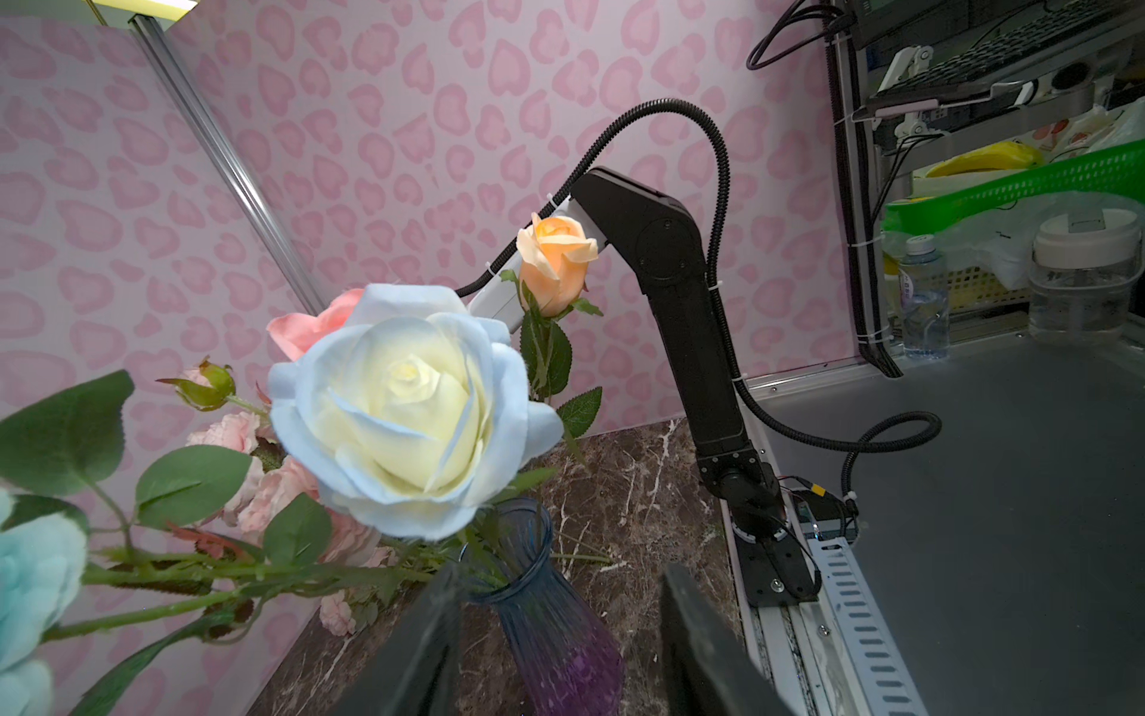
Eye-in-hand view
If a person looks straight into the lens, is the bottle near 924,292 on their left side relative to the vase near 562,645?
Yes
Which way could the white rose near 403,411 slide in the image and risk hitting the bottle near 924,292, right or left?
Right
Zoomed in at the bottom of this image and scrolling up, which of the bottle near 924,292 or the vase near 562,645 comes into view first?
The vase
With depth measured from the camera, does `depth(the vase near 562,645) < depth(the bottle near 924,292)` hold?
Yes
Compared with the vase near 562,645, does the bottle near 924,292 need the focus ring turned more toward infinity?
Yes
